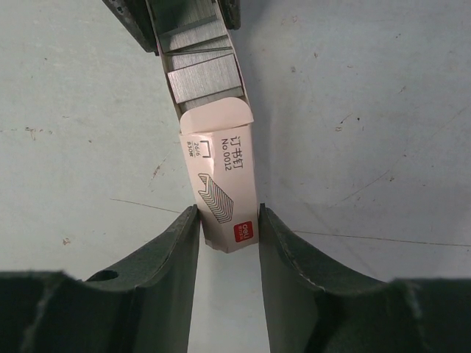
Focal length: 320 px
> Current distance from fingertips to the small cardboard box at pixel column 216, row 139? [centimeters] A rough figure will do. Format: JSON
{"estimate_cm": 4}
